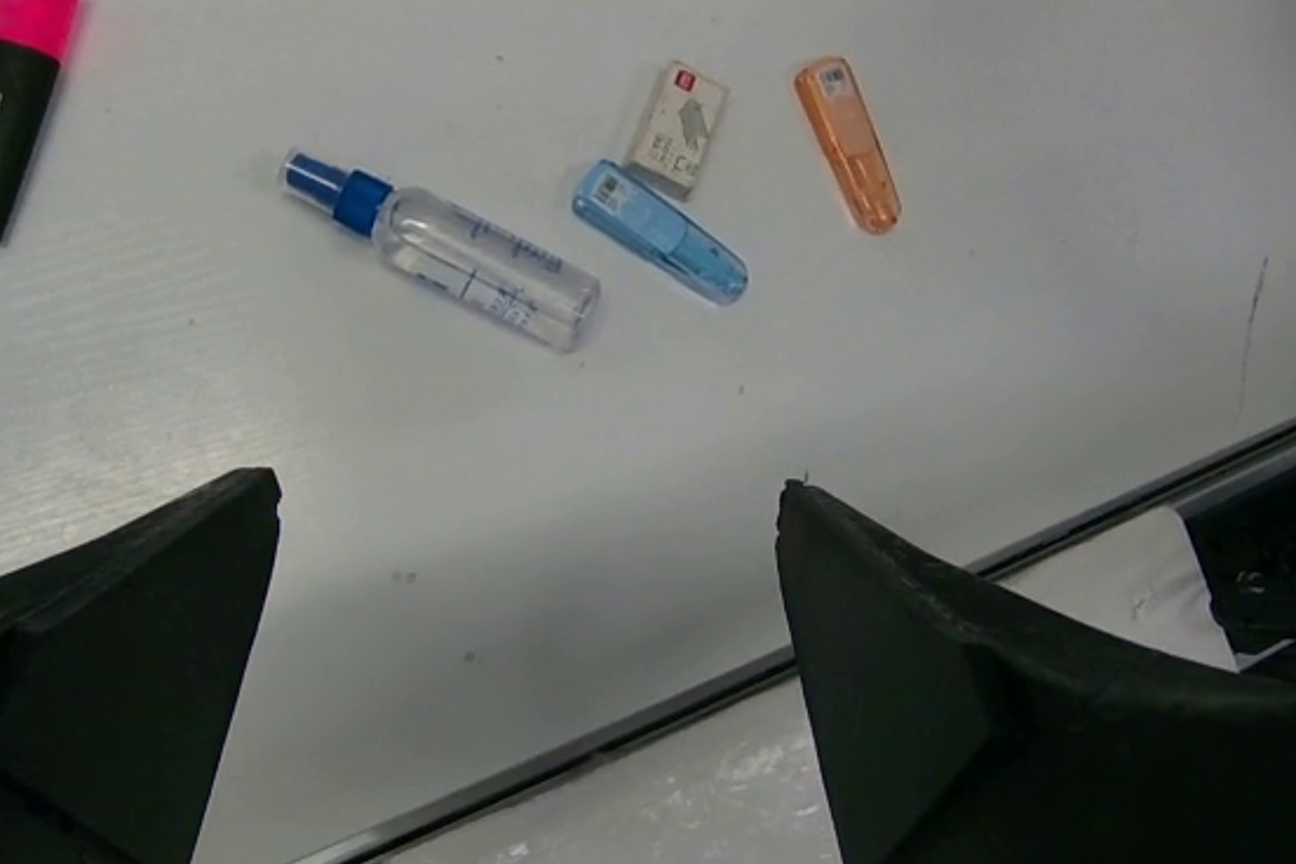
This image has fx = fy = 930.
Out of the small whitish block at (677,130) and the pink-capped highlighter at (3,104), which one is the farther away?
The small whitish block

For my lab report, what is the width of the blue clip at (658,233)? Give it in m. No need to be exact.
0.03 metres

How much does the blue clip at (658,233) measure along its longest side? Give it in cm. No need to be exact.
8 centimetres

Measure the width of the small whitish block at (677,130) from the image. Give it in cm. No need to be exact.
3 centimetres

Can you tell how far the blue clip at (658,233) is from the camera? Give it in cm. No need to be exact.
39 centimetres

